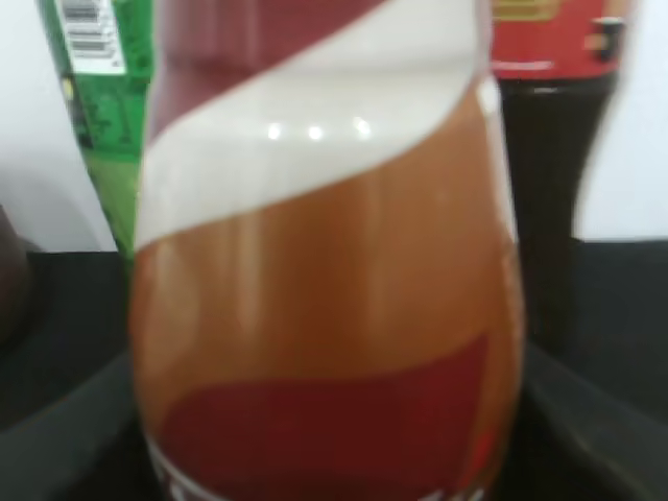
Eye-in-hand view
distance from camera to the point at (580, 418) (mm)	70
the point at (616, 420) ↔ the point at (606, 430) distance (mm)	3
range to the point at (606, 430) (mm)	67
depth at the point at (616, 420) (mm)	70
